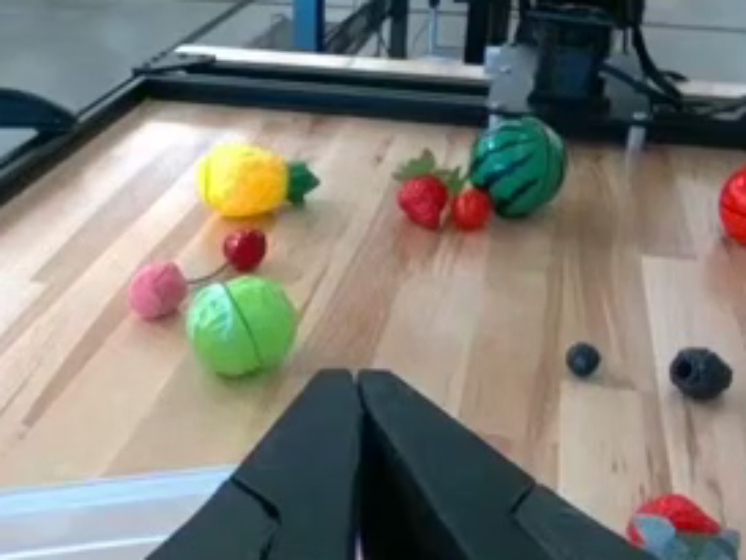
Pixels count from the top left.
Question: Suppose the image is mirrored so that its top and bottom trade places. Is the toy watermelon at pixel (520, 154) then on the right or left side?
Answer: Right.

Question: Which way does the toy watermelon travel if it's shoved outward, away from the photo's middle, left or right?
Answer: Right.

